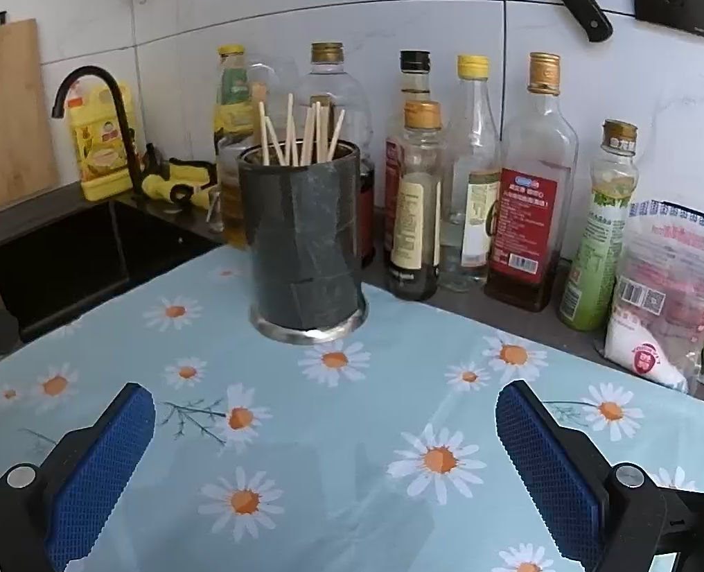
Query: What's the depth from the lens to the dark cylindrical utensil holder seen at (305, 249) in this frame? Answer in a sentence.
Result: It's roughly 0.346 m from the lens.
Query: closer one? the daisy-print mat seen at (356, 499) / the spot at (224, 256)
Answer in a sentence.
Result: The daisy-print mat seen at (356, 499) is closer.
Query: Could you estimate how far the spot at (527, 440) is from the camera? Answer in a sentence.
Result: It's about 0.095 m away.
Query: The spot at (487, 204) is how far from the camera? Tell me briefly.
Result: Approximately 0.406 m.
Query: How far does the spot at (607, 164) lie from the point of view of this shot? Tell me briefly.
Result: Looks like 0.324 m.
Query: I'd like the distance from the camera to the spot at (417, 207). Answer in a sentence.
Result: It's about 0.398 m away.
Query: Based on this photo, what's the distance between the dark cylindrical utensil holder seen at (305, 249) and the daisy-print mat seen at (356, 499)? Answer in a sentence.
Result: I get 0.197 m.
